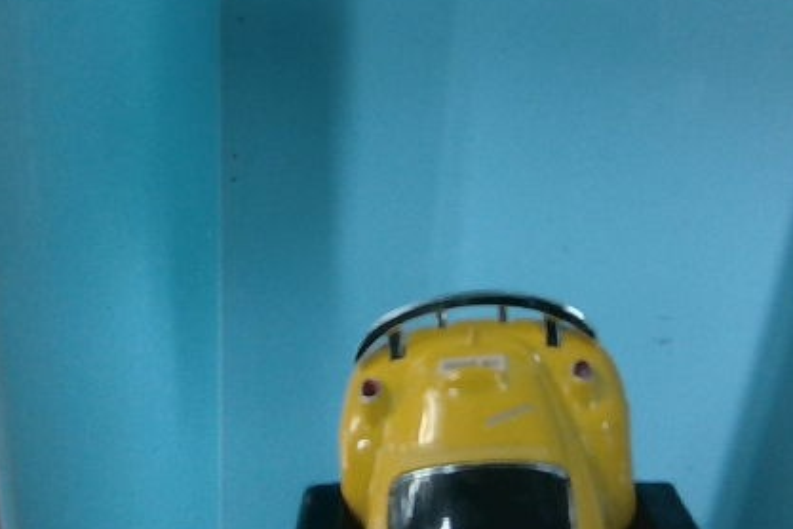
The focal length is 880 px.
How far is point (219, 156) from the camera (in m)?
0.254
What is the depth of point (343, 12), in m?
0.232
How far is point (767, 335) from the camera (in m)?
0.251
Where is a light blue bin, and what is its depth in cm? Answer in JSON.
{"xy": [324, 44], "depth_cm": 23.7}
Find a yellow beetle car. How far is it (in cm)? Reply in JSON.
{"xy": [487, 480], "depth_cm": 12.5}
